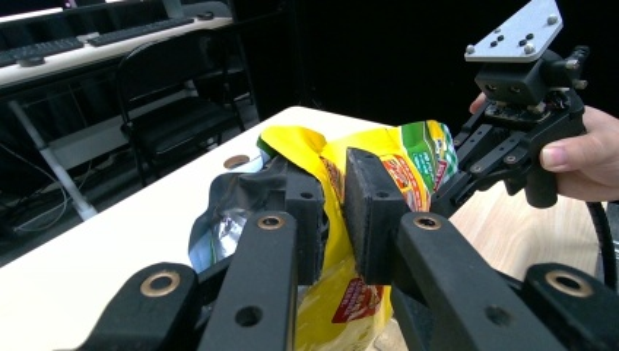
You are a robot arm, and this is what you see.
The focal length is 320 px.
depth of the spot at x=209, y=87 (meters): 1.805
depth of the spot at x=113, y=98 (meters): 1.706
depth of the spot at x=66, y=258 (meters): 0.435
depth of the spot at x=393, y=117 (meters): 1.358
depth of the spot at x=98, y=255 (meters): 0.432
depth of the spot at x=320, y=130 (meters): 0.658
